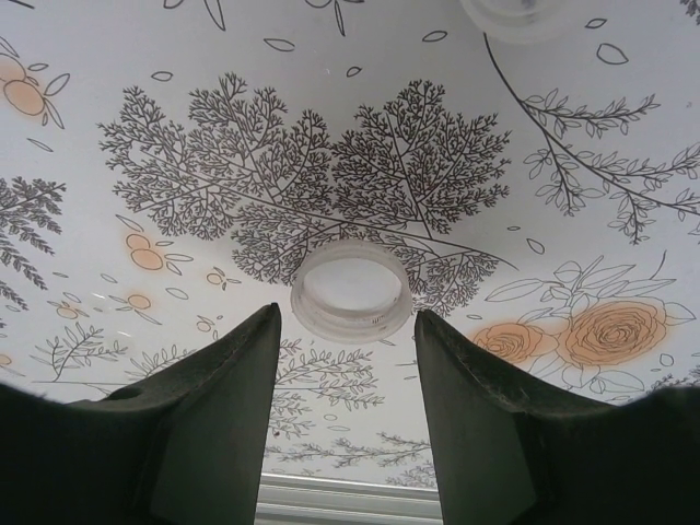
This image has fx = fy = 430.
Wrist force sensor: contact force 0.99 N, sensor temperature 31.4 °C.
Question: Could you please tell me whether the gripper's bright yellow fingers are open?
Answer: The gripper's fingers are open, but they are black rather than bright yellow.

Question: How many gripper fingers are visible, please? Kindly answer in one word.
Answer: Two

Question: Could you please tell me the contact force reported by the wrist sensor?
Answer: 0.99 N

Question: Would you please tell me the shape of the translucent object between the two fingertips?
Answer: Round, like a ring

